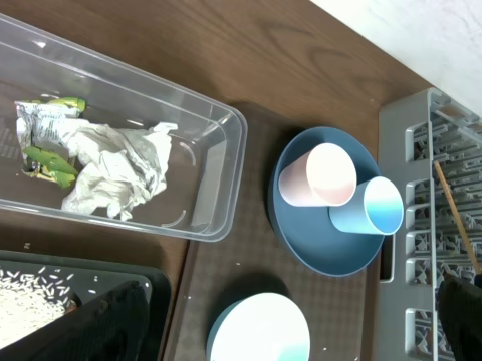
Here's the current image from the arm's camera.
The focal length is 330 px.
**If you guide a person sharing the camera's view toward the small pink cup at pixel (318, 179) by clock directions, with 12 straight ahead, is it closer to 3 o'clock or 9 o'clock?**
3 o'clock.

**Is it true that the part of the dark-blue plate at pixel (335, 252) is anywhere but the left half of the image?**
Yes.

